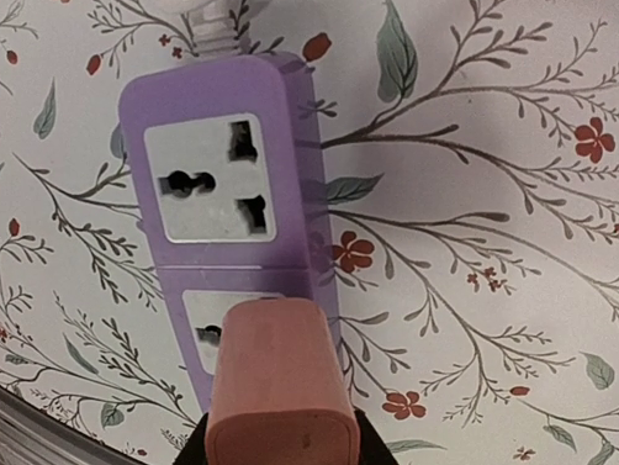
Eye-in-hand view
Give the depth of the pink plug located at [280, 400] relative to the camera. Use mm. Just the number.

67

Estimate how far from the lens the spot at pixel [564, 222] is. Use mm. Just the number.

121

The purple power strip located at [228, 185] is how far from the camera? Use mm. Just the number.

104

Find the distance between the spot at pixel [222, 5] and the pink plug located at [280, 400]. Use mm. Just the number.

101

